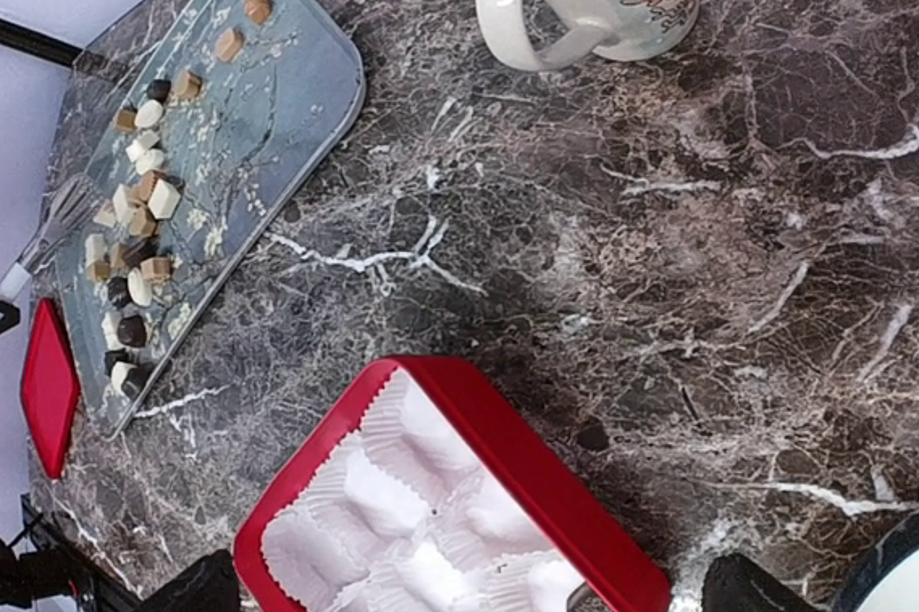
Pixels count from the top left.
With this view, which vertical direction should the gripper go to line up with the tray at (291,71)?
up

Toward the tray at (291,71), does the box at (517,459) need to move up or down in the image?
up

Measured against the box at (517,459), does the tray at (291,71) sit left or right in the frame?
left

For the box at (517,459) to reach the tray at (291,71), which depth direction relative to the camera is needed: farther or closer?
farther

